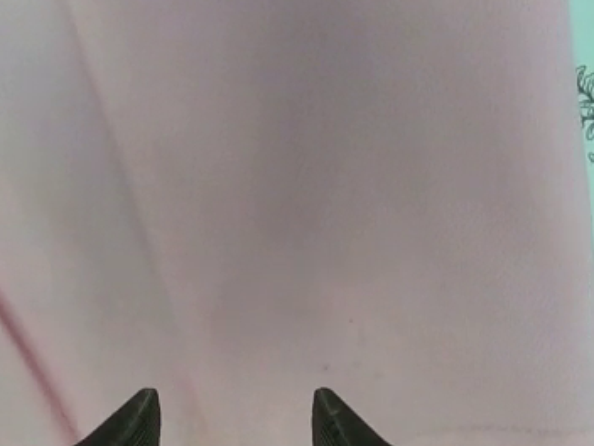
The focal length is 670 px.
Which side would I find the pink cloth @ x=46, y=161 on relative to my fingers, left or right? Reply in plain English.
Left.

Distance from the jaw tips to the pink cloth along the approach axis? Reply in plain English.
5.8cm more.

